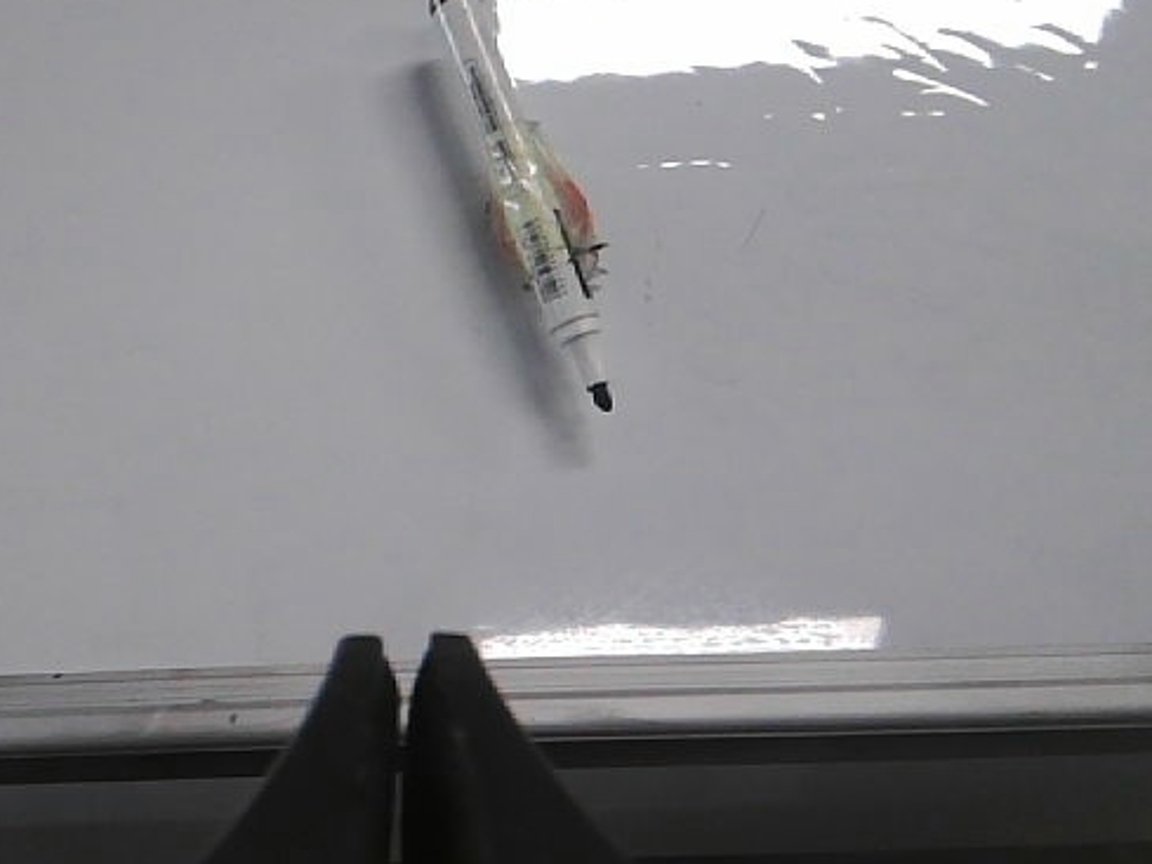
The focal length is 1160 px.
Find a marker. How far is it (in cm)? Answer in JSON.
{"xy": [547, 222], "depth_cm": 32.3}
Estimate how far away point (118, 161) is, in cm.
35.3
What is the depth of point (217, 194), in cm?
35.1
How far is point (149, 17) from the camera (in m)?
0.37
